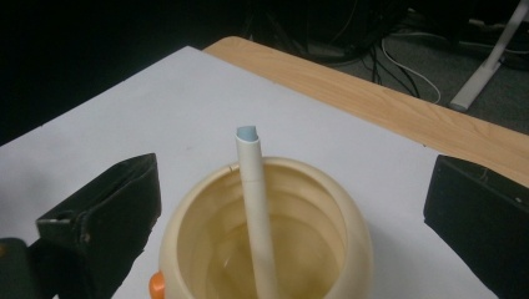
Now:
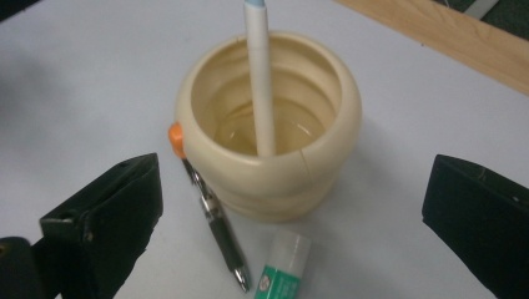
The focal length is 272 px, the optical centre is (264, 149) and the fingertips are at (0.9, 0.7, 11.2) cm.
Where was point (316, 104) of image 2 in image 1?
[318, 222]
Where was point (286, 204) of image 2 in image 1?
out of view
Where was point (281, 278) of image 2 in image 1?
out of view
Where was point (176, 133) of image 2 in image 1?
[157, 284]
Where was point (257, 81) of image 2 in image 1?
[252, 213]
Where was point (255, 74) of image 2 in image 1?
[249, 205]
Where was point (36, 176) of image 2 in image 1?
out of view
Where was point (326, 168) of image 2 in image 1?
out of view
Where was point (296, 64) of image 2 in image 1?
[293, 186]
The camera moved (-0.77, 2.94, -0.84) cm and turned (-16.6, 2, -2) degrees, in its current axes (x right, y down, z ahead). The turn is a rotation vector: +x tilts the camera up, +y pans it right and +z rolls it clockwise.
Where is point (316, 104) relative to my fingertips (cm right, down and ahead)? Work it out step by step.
In image 1: (318, 222)
Lens distortion: small
Without the rotation = (318, 222) rotated by (16.6, -2, 2) degrees = (305, 143)
Disparity in y = 143 - 104 = 39 px
Pixels from centre = 143 - 149 = -6 px
Depth = (focal length · move down - pixels from centre · move ahead) / disparity = (272 · 2.94 - (-6) · (-0.84)) / 39 = (799.68 - 5.04) / 39 = 794.64 / 39 = 20.4 cm
Right of the camera = (x - centre x) · depth / focal length = (316 - 264) · 20.4 / 272 = 3.9 cm
Down from the camera = (y - centre y) · depth / focal length = (104 - 149) · 20.4 / 272 = -3.4 cm
Offset = (right, down, depth) - fingertips = (3.9, -3.4, 20.4) - (0.9, 0.7, 11.2) = (3.0, -4.1, 9.2) cm
Is that point where the fingertips would close? no
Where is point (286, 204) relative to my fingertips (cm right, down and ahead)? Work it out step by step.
In image 1: out of view, so can't triangulate
Estimated depth ≈ 15.1 cm
Right of the camera = (x - centre x) · depth / focal length = (286 - 264) · 15.1 / 272 = 1.2 cm
Down from the camera = (y - centre y) · depth / focal length = (204 - 149) · 15.1 / 272 = 3.1 cm
Offset = (right, down, depth) - fingertips = (1.2, 3.1, 15.1) - (0.9, 0.7, 11.2) = (0.3, 2.4, 3.9) cm
Is that point where the fingertips would close? no
